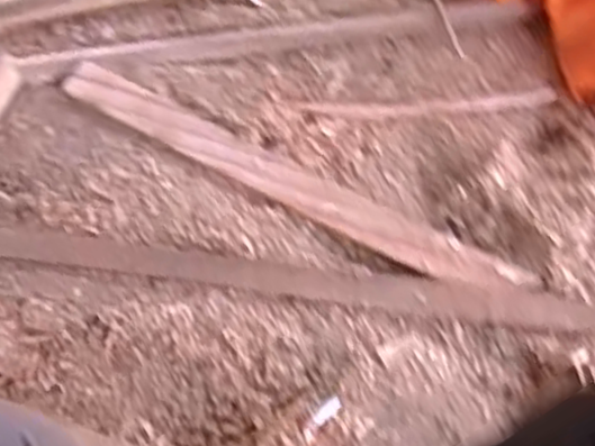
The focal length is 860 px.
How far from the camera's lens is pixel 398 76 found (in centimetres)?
78.5

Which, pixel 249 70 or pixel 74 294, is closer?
pixel 74 294

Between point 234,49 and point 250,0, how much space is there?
0.179 feet

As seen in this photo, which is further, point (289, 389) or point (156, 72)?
point (156, 72)

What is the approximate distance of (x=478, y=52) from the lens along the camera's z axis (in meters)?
0.793

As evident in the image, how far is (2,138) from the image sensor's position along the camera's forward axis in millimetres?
740

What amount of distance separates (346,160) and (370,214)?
68 mm

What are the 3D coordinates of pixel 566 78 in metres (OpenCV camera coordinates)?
(0.237, -0.128, 0.769)

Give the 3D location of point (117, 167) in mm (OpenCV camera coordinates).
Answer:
(-150, -46, 720)

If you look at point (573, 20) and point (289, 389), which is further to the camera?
point (573, 20)

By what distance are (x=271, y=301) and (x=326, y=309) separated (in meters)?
0.042

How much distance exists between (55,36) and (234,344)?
35.0 centimetres

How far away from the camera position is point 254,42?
0.788 metres

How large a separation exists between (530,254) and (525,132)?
0.438 ft

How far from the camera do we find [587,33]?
0.761 meters

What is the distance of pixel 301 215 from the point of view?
2.302ft

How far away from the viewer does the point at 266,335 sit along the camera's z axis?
641mm

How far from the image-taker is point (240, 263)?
0.671 meters

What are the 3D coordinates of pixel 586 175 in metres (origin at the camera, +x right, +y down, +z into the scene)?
(0.232, -0.038, 0.699)

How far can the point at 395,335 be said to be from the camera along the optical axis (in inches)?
25.39

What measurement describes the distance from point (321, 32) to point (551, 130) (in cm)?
22.4
